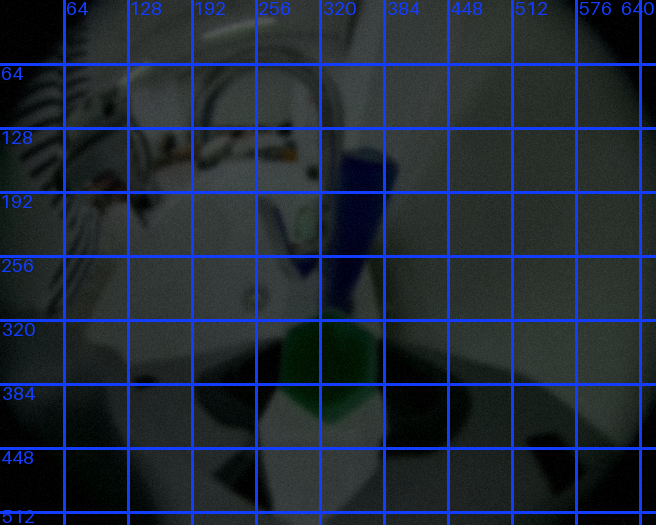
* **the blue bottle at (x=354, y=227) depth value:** 7.7cm
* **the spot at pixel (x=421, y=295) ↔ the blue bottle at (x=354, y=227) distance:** 27.3cm
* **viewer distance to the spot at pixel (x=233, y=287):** 36.0cm
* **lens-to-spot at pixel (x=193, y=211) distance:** 37.2cm
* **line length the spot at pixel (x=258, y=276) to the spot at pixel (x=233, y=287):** 7.3cm
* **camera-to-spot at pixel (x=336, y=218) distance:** 8.4cm
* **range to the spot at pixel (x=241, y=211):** 46.6cm
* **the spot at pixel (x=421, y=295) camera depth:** 27.1cm
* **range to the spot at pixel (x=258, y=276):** 38.7cm
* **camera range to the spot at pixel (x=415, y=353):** 6.6cm
